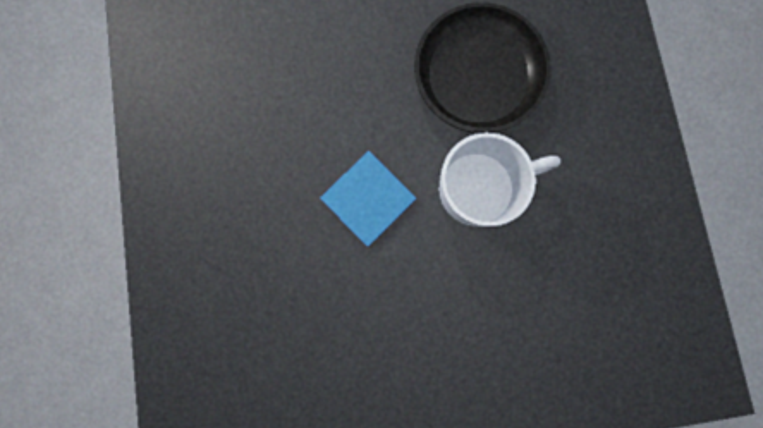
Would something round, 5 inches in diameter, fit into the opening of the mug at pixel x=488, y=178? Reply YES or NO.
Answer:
NO
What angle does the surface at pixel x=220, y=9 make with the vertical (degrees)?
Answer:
90°
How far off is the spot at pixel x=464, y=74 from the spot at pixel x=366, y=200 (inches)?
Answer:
7 inches
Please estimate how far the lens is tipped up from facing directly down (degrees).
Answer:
5°
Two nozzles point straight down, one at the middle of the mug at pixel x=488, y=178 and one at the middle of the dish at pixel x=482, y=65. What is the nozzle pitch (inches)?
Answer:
5 inches
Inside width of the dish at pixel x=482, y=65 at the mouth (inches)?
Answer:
5 inches
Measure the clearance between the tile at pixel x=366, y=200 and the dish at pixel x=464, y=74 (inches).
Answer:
3 inches
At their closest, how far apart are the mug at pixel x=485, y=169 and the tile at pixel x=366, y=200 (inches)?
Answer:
1 inch
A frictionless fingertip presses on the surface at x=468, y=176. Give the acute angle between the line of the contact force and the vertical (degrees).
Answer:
0°
